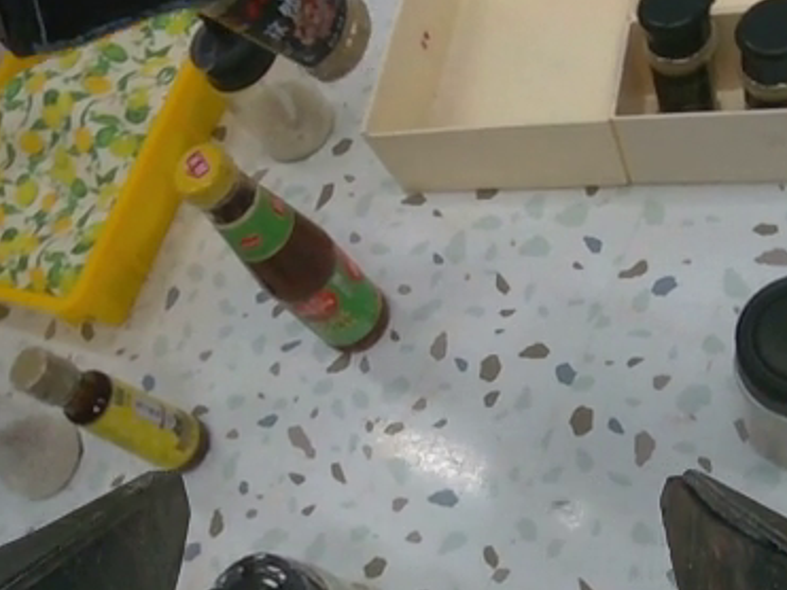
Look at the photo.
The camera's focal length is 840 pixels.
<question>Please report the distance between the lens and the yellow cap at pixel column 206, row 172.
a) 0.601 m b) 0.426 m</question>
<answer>b</answer>
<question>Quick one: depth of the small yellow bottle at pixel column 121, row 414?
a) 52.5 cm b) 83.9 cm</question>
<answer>a</answer>
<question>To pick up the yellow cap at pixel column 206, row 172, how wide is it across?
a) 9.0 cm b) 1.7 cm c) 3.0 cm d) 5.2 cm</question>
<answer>c</answer>
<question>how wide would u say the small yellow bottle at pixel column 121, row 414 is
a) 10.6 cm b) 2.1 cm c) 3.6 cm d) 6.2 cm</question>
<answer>c</answer>
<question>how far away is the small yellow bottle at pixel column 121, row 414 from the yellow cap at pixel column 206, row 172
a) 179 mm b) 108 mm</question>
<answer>a</answer>
